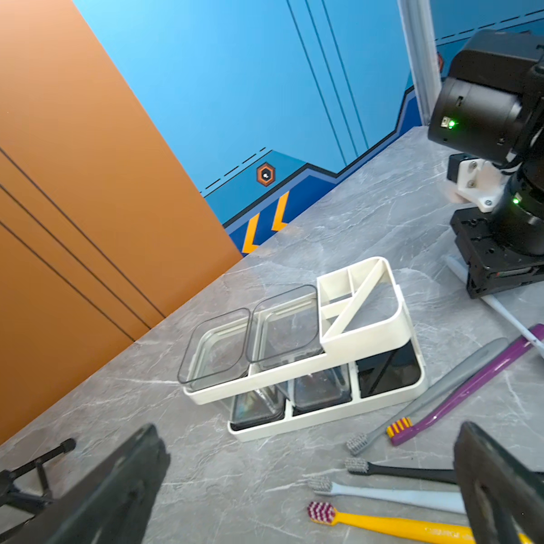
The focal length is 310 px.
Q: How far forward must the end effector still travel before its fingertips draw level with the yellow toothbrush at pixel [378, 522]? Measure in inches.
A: roughly 2.7 inches
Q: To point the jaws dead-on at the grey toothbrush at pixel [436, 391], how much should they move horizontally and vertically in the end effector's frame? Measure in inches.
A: right by 4.8 inches, then down by 5.7 inches
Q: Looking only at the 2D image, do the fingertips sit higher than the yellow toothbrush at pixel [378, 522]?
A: yes
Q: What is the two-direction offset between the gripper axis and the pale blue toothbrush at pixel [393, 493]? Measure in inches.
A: right by 2.7 inches, then down by 7.2 inches
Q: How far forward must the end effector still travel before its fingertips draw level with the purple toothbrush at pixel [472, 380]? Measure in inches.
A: roughly 5.8 inches
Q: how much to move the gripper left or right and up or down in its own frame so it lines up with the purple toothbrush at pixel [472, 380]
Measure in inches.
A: right by 6.0 inches, then down by 5.1 inches
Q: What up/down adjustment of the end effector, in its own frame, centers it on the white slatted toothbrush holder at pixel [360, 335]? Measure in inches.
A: down by 2.7 inches
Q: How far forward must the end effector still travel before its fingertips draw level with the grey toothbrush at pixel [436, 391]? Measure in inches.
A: roughly 5.9 inches
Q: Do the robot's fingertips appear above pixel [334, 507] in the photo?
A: yes
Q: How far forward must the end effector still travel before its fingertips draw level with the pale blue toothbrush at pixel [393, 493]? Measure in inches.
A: roughly 3.3 inches
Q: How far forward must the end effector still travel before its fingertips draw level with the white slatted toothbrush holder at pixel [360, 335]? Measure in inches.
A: roughly 5.3 inches
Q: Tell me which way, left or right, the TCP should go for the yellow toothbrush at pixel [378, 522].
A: right
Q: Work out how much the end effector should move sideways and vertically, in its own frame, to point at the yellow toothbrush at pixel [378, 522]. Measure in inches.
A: right by 2.1 inches, then down by 7.5 inches
